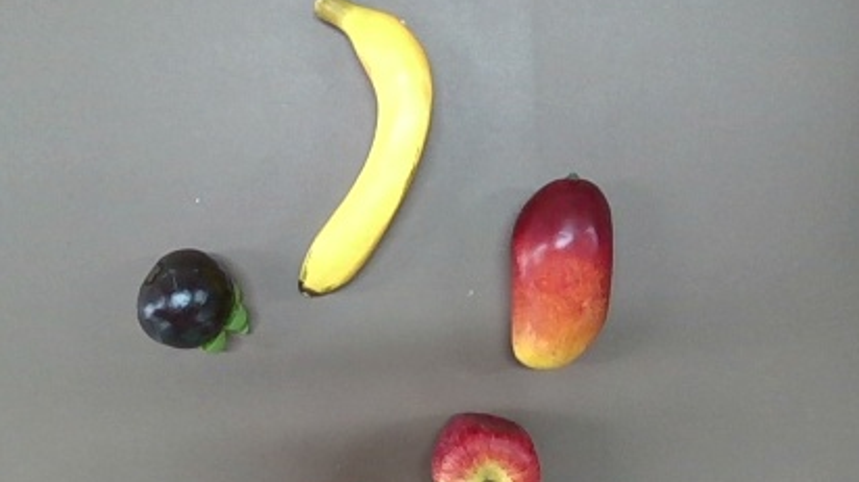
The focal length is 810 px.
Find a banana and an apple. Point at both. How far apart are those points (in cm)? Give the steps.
Banana: pixel (390, 55), depth: about 49.7 cm
Apple: pixel (484, 460), depth: about 49.0 cm
Offset across the image: about 25.3 cm
Depth offset = 49.7 - 49.0 = 0.7 cm
Distance = sqrt(offset across the image^2 + depth offset^2) = sqrt(25.3^2 + 0.7^2) = 25.3 cm
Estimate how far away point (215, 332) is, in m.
0.510
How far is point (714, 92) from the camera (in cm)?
52.6
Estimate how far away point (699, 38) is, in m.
0.523
